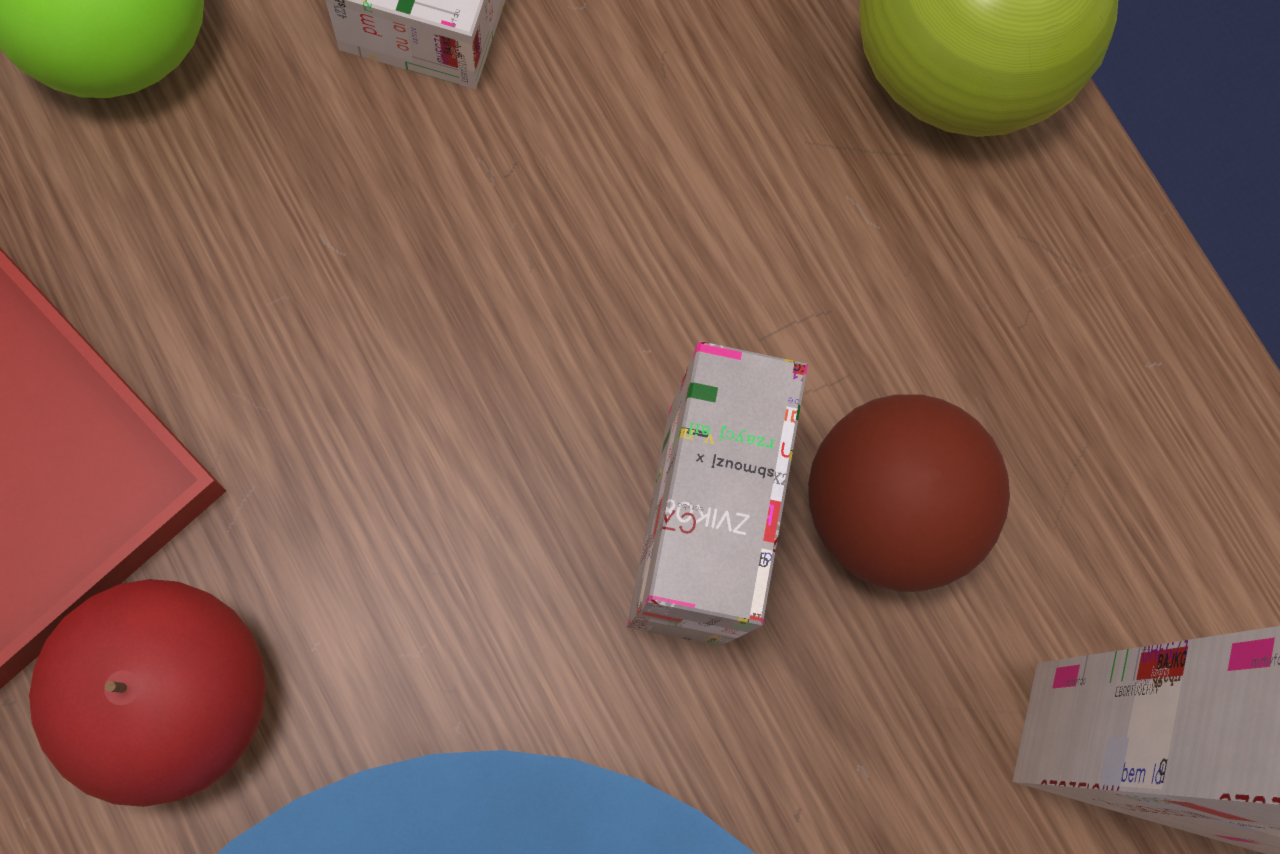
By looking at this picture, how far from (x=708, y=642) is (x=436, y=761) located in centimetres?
8.6

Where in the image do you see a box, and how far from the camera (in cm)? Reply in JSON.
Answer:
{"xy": [718, 496], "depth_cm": 35.1}

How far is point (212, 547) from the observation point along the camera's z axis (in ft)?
1.37

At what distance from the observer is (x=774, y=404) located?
35.7cm

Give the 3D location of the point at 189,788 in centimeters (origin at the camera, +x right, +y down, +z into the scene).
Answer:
(-11.7, 9.4, 36.9)

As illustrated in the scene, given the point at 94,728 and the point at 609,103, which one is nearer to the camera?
the point at 94,728

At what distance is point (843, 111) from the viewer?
463 mm

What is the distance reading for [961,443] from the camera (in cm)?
38.6

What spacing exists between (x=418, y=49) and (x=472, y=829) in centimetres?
23.3

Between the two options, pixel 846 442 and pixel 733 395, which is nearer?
pixel 733 395

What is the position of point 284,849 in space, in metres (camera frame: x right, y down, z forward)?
(-0.096, 0.114, 0.384)

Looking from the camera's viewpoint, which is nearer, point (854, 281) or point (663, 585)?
point (663, 585)

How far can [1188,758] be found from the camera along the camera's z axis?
1.027 ft

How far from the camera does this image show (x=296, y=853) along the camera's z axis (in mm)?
385

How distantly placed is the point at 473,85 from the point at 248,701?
0.667ft

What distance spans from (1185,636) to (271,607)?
0.28 meters

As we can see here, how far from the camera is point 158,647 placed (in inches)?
14.14

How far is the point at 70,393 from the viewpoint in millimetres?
421
